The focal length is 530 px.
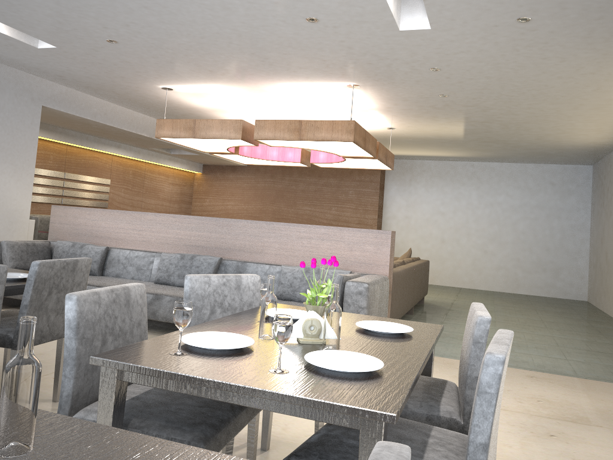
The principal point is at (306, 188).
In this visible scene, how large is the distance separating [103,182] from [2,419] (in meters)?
8.97

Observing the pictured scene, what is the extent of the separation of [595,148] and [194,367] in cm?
837

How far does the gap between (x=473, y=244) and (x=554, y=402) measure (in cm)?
725

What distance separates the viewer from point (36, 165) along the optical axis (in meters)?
7.86

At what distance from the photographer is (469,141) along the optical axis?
27.2 ft

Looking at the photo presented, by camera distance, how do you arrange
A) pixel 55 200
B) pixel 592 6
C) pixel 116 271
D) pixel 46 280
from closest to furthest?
pixel 46 280 → pixel 592 6 → pixel 116 271 → pixel 55 200

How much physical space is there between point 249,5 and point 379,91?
237 centimetres

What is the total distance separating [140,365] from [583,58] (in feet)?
13.8

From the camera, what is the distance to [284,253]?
16.1 ft

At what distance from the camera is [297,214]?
36.5 ft

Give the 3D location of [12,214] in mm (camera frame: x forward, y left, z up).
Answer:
(5986, 3328, -292)

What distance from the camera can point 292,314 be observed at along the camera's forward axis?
2173 mm

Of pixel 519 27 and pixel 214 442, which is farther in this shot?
pixel 519 27

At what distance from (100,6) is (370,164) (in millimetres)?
4329

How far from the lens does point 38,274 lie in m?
2.30

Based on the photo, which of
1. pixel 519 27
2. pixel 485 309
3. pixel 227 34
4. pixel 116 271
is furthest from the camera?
pixel 116 271

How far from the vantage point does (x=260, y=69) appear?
207 inches

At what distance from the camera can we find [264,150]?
7729 millimetres

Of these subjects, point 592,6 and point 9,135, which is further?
point 9,135

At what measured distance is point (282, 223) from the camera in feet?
16.2

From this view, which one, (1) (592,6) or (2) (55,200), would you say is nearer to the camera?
(1) (592,6)

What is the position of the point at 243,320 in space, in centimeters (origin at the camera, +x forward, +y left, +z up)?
(198, 23, -49)

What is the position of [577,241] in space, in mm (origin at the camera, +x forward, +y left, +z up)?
(9818, -5036, -978)
